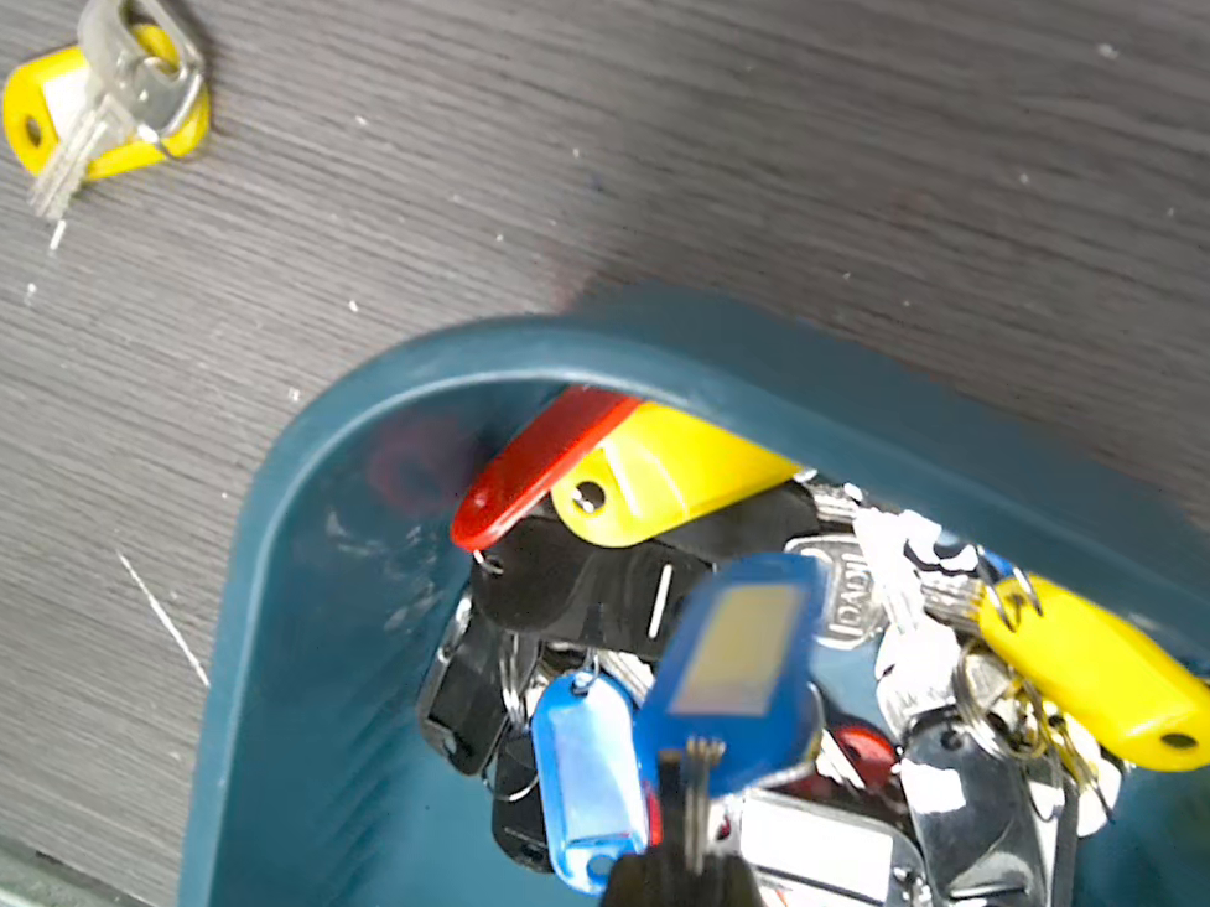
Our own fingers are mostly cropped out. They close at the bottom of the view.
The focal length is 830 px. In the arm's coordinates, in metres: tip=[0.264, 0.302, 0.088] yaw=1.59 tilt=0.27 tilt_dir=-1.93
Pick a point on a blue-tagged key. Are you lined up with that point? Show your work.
Blue-tagged key: pixel (581, 793)
Where the gripper would land: (808, 549)
Gap right in the image ≈ -0.037 m
Gap up in the image ≈ -0.035 m
Image right, in the arm's axes = (cos(yaw), sin(yaw)) = (cos(1.59), sin(1.59)) = (-0.019, 1.000)
Image up, in the arm's axes = (-sin(yaw), cos(yaw)) = (-1.000, -0.019)
Move = gap right * image right + gap up * image up = -0.037 * (-0.019, 1.000) + (-0.035) * (-1.000, -0.019) = (0.036, -0.036) m
Target = tip + move = (0.264, 0.302) + (0.036, -0.036) = (0.300, 0.266) m
Distance to move = sqrt(0.036^2 + (-0.036)^2) = 0.051 m
Lined up (within 0.02 m)? 0.051 >= 0.02, so no
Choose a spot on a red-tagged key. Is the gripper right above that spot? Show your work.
Red-tagged key: pixel (523, 457)
Where the gripper would land: (808, 549)
Gap right in the image ≈ -0.040 m
Gap up in the image ≈ 0.030 m
Image right, in the arm's axes = (cos(yaw), sin(yaw)) = (cos(1.59), sin(1.59)) = (-0.019, 1.000)
Image up, in the arm's axes = (-sin(yaw), cos(yaw)) = (-1.000, -0.019)
Move = gap right * image right + gap up * image up = -0.040 * (-0.019, 1.000) + 0.030 * (-1.000, -0.019) = (-0.029, -0.041) m
Target = tip + move = (0.264, 0.302) + (-0.029, -0.041) = (0.235, 0.261) m
Distance to move = sqrt((-0.029)^2 + (-0.041)^2) = 0.050 m
Lined up (within 0.02 m)? 0.050 >= 0.02, so no
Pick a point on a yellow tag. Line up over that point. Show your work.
Yellow tag: pixel (1092, 664)
Where the gripper would land: (808, 549)
Gap right in the image ≈ 0.050 m
Gap up in the image ≈ -0.002 m
Image right, in the arm's axes = (cos(yaw), sin(yaw)) = (cos(1.59), sin(1.59)) = (-0.019, 1.000)
Image up, in the arm's axes = (-sin(yaw), cos(yaw)) = (-1.000, -0.019)
Move = gap right * image right + gap up * image up = 0.050 * (-0.019, 1.000) + (-0.002) * (-1.000, -0.019) = (0.001, 0.050) m
Target = tip + move = (0.264, 0.302) + (0.001, 0.050) = (0.265, 0.352) m
Distance to move = sqrt(0.001^2 + 0.050^2) = 0.050 m
Lined up before the move (within 0.02 m)? 0.050 >= 0.02, so no
